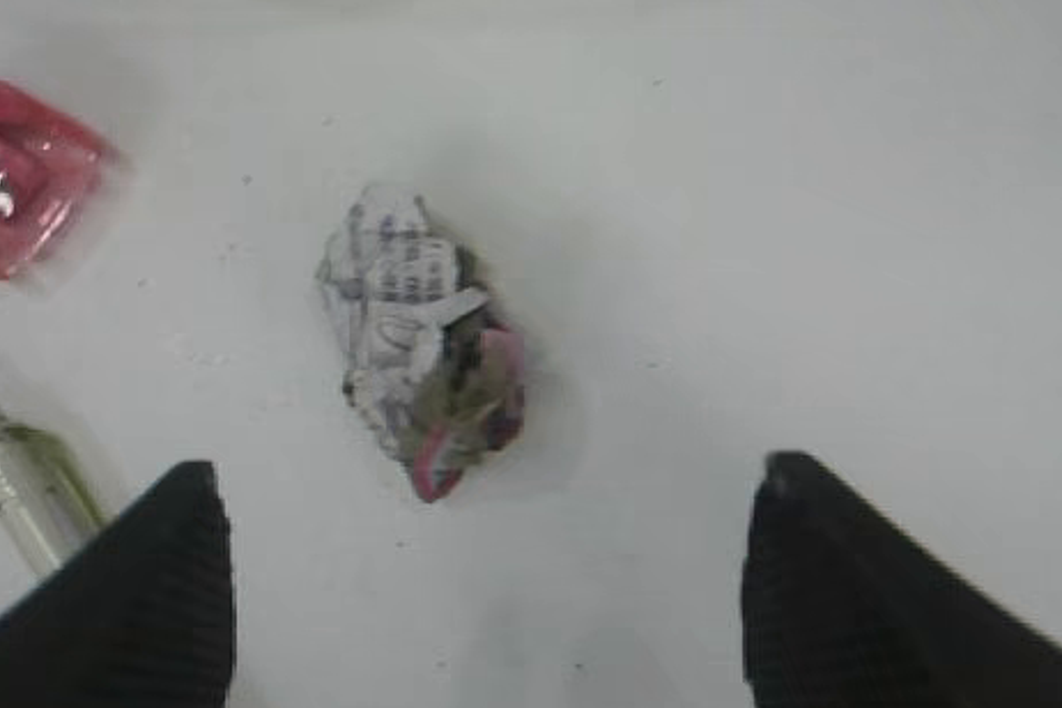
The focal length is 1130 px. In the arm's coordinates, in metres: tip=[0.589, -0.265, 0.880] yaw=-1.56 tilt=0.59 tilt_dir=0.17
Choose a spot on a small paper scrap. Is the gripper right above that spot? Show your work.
Small paper scrap: pixel (433, 378)
Spot straight below the gripper: (527, 460)
Error right in the image ~ -0.015 m
Error up in the image ~ 0.015 m
Image right, in the arm's axes = (cos(yaw), sin(yaw)) = (cos(-1.56), sin(-1.56)) = (0.011, -1.000)
Image up, in the arm's axes = (-sin(yaw), cos(yaw)) = (1.000, 0.011)
Move = error right * image right + error up * image up = -0.015 * (0.011, -1.000) + 0.015 * (1.000, 0.011) = (0.015, 0.015) m
Target = tip + move = (0.589, -0.265) + (0.015, 0.015) = (0.604, -0.250) m
Distance to move = sqrt(0.015**2 + 0.015**2) = 0.021 m
Lined up (within 0.02 m)? 0.021 >= 0.02, so no
